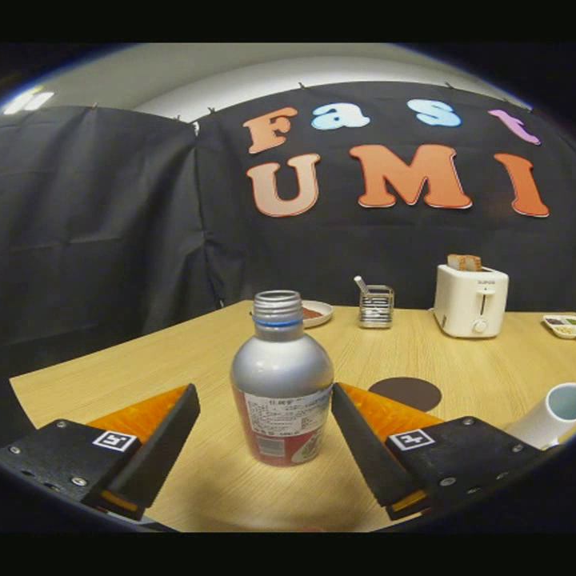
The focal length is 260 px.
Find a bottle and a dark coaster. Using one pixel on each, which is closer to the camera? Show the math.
Bottle: pixel (282, 383), depth ~ 15.1 cm
Dark coaster: pixel (406, 394), depth ~ 28.3 cm
Compare the depths: 15.1 < 28.3
Closer to the camera: bottle
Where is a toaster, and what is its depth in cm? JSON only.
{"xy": [470, 301], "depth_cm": 38.7}
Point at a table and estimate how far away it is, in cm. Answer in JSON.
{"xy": [140, 360], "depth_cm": 47.0}
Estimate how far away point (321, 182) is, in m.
0.90
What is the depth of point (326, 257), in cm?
97.1
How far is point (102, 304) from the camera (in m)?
0.93
